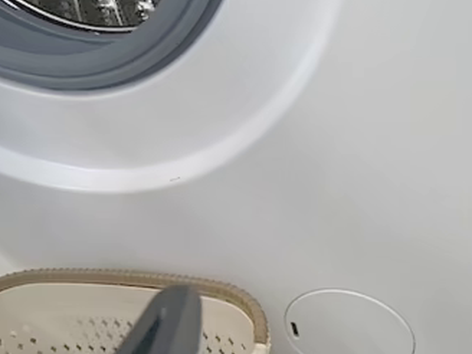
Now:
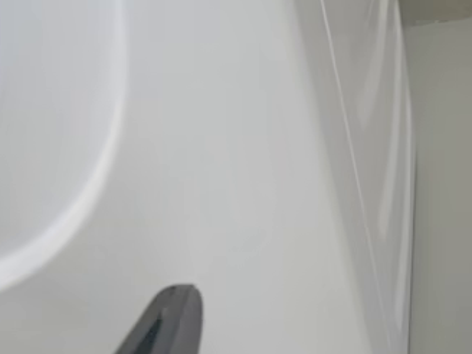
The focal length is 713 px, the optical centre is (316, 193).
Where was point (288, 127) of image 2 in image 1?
[459, 63]
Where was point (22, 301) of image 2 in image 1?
[198, 194]
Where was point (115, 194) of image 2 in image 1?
[302, 107]
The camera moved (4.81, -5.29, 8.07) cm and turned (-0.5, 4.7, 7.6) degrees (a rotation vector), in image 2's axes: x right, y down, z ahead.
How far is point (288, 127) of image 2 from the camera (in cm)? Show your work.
In image 1: (459, 63)
Lens distortion: small
With the camera's turn undone = (459, 63) rotated by (0.5, -4.7, -7.6) degrees = (381, 44)
Shift in x = 381 - 288 = 93 px
Pixels from centre = 381 - 316 = 65 px
Depth = (focal length · move right - pixels from centre · move ahead) / shift = (713 · 4.81 - 65 · 8.07) / 93 = (3429.53 - 524.55) / 93 = 2904.98 / 93 = 31.2 cm
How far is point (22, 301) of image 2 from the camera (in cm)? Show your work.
In image 1: (198, 194)
Lens distortion: small
With the camera's turn undone = (198, 194) rotated by (0.5, -4.7, -7.6) degrees = (138, 208)
Shift in x = 138 - 22 = 116 px
Pixels from centre = 138 - 316 = -178 px
Depth = (focal length · move right - pixels from centre · move ahead) / shift = (713 · 4.81 - (-178) · 8.07) / 116 = (3429.53 - (-1436.46)) / 116 = 4865.99 / 116 = 41.9 cm
